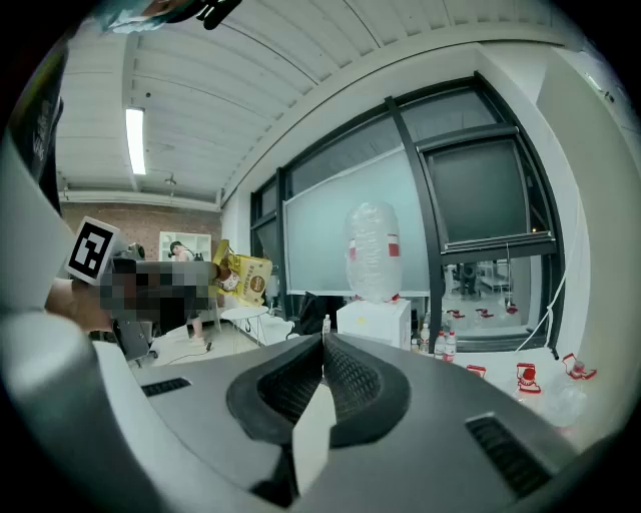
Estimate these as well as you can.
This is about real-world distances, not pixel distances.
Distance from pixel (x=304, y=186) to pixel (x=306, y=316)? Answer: 1.76 m
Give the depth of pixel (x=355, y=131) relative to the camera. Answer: 1.53 m
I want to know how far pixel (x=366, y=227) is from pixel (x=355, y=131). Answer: 1.66 m
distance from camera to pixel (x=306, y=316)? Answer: 1.61 m
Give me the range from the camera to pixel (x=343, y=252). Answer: 1.59 m
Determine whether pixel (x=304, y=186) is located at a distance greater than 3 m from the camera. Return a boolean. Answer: False
